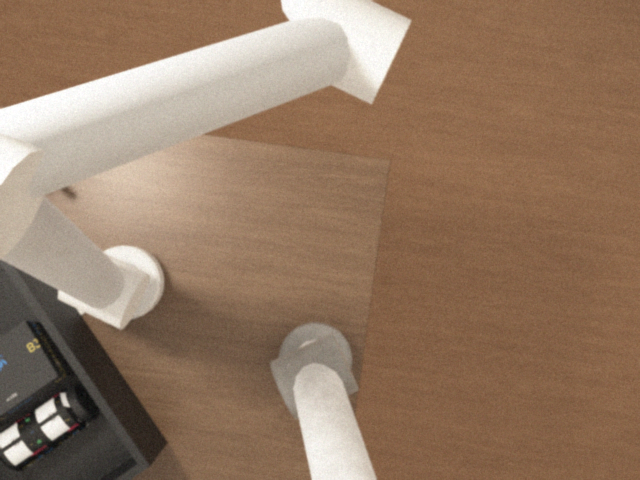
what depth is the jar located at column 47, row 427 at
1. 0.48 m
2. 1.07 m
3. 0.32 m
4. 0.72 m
2
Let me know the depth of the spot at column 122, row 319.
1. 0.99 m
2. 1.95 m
1
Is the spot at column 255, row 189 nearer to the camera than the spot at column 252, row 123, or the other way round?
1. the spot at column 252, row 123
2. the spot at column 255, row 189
2
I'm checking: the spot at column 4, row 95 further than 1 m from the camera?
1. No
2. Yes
2
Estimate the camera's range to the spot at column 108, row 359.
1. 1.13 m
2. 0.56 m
1
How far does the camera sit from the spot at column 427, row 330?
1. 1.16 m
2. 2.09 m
2
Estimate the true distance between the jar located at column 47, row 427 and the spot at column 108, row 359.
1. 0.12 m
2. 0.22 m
1
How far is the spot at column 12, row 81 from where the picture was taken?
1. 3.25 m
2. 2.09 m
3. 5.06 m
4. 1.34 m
2
